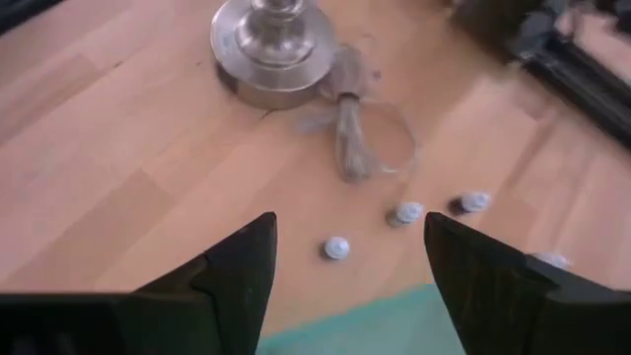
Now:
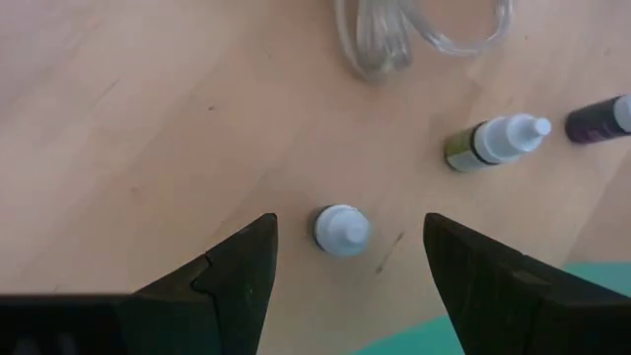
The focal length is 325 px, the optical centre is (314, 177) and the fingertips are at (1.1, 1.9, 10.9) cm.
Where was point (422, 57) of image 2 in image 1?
[375, 173]
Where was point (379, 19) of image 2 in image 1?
[355, 155]
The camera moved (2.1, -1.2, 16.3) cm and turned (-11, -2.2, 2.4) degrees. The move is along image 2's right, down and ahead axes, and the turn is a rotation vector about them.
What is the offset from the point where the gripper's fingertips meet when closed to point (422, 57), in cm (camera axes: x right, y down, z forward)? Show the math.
Same point in image 1: (375, 173)
Lens distortion: small
Without the rotation = (375, 173) rotated by (11, 2.2, -2.4) degrees = (388, 106)
Parallax in y = 106 - 57 = 49 px
Pixels from centre = 106 - 177 = -71 px
Depth = (focal length * move down - pixels from centre * move ahead) / parallax = (325 * (-1.2) - (-71) * 16.3) / 49 = (-390 - (-1157.3)) / 49 = 767.3 / 49 = 15.7 cm
Right of the camera = (x - centre x) * depth / focal length = (422 - 314) * 15.7 / 325 = 5.2 cm
Down from the camera = (y - centre y) * depth / focal length = (57 - 177) * 15.7 / 325 = -5.8 cm
Offset = (right, down, depth) - fingertips = (5.2, -5.8, 15.7) - (1.1, 1.9, 10.9) = (4.1, -7.7, 4.8) cm
Between the fingers? no
